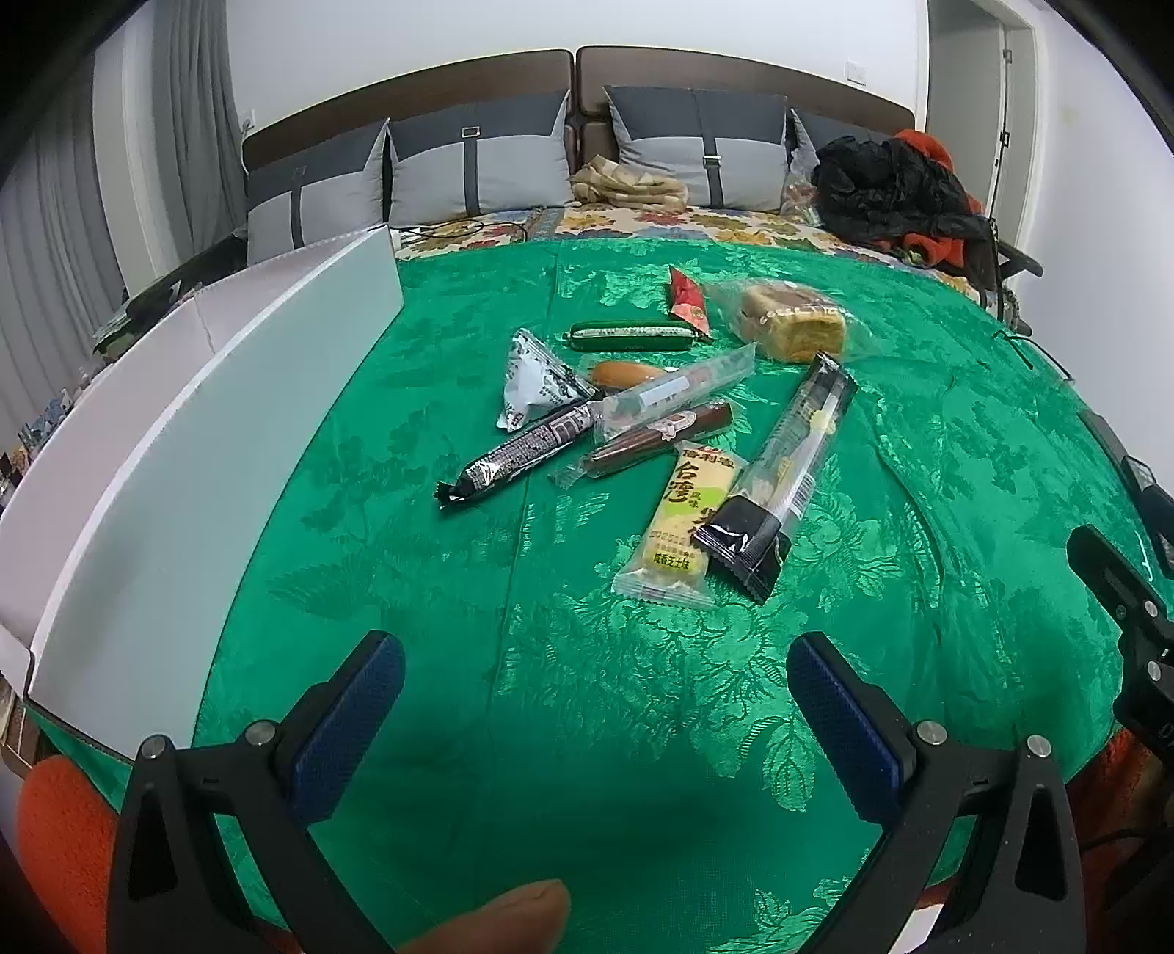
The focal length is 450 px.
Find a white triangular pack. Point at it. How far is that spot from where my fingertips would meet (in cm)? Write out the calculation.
Where the fingertips would meet: at (592, 623), depth ≈ 13.1 cm
White triangular pack: at (536, 379), depth ≈ 27.1 cm
Forward = object depth - fingertip depth = 27.1 - 13.1 = 14.0 cm
Right of the fingertips ≈ -3.4 cm
Down from the fingertips ≈ -11.2 cm
Straight-line distance = √(forward² + right² + down²) = √(14.0² + (-3.4)² + (-11.2)²) = 18.2 cm
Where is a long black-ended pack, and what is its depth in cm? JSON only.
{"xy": [782, 470], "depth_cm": 22.5}
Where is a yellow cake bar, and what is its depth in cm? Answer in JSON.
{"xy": [679, 525], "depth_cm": 20.5}
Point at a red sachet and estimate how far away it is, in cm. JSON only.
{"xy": [687, 298], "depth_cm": 36.4}
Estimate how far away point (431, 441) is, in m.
0.28
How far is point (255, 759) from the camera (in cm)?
5.1
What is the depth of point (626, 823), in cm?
13.4
